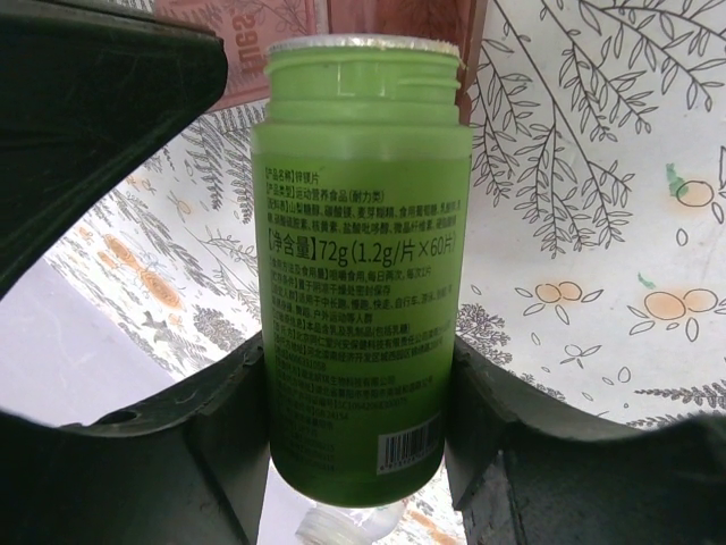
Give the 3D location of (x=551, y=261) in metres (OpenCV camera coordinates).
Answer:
(0.066, -0.005, 0.155)

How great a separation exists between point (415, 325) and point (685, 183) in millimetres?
87

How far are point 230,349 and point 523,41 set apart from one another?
12.40 inches

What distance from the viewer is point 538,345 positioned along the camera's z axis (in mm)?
187

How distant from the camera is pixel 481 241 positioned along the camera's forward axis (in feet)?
0.540

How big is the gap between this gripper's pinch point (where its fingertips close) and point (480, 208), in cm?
6.1

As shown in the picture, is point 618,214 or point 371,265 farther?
point 618,214

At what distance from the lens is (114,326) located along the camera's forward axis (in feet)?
1.614

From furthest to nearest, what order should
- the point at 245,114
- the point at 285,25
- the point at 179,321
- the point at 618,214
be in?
the point at 179,321 > the point at 245,114 > the point at 618,214 > the point at 285,25

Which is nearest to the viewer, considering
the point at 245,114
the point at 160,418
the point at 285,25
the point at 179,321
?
the point at 160,418

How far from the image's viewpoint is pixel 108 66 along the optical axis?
3.38 inches

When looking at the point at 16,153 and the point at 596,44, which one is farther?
the point at 596,44

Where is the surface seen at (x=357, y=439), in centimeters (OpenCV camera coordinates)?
(-0.2, 3.7, 9.9)

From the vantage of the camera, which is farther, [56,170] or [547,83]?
[547,83]

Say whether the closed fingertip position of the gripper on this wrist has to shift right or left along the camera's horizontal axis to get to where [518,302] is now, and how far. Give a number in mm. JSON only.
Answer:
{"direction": "right", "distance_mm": 63}

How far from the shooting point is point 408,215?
0.276 feet

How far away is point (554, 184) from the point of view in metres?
0.136

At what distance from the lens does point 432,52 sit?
0.267 feet

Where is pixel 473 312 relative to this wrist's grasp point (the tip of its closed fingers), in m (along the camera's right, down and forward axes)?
(0.049, -0.004, 0.044)

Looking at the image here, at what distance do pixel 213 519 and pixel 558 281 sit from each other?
133 millimetres

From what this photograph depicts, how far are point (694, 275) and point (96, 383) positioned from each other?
21.50 inches

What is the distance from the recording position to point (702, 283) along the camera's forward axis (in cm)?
13.4

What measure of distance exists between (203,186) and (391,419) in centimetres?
17.4

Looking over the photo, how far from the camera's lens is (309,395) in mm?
98

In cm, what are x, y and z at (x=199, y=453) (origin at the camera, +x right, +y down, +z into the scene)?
(-2.7, 2.9, 7.1)

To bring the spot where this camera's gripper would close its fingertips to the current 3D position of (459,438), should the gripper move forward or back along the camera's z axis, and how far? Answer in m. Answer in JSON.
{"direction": "back", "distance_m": 0.040}

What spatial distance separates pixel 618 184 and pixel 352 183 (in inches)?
3.51
